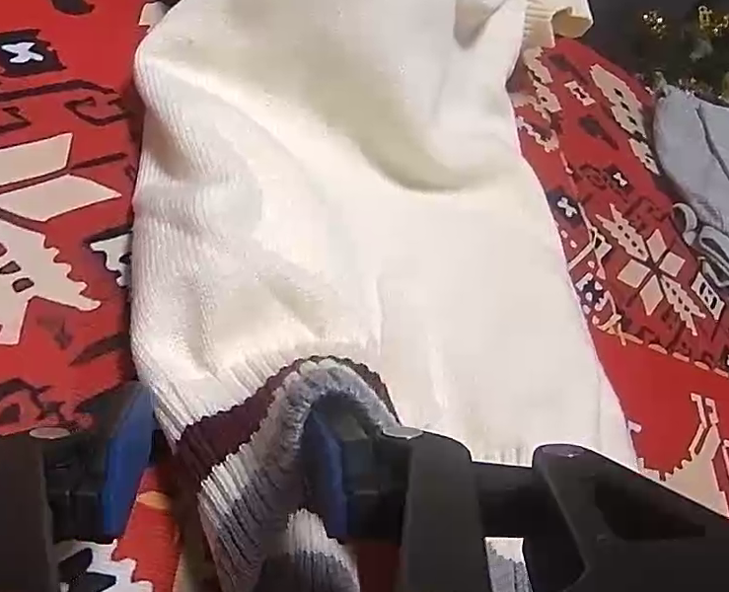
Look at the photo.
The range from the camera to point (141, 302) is 199 mm.
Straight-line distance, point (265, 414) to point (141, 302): 54 mm.
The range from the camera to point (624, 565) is 72 mm.
